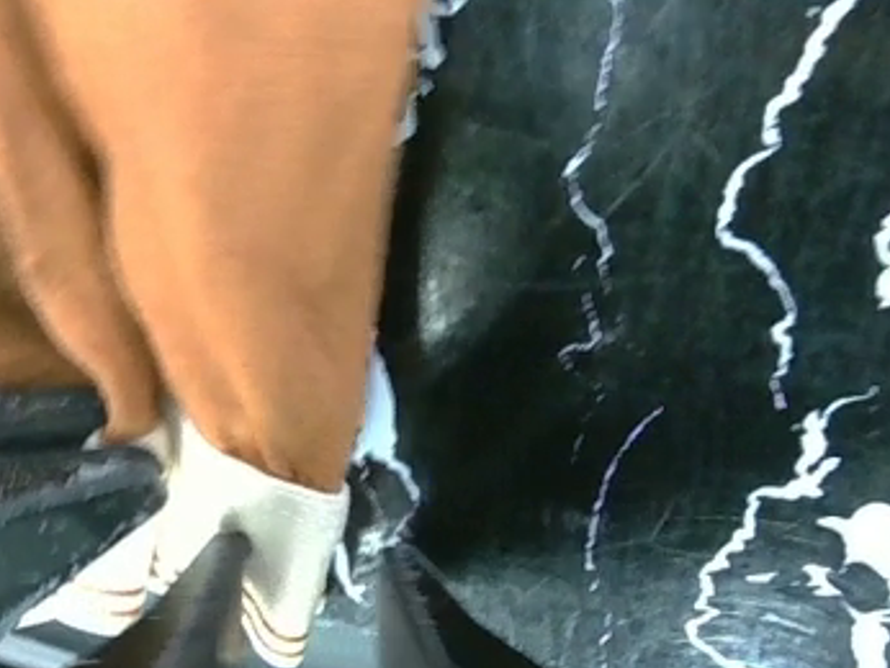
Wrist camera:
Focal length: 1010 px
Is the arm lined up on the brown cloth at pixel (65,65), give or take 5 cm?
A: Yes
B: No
B

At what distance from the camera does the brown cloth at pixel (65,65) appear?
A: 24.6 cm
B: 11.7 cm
B

